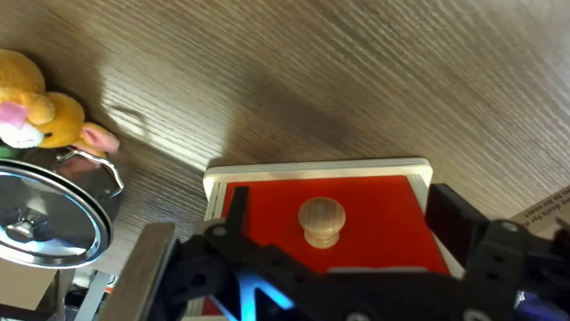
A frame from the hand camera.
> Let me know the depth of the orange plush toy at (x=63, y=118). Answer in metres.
0.175 m.
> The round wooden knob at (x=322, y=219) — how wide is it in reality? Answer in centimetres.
2.3 cm.
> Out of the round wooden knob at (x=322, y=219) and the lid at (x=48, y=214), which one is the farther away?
The lid.
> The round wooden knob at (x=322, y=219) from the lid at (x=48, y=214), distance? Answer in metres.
0.174 m.
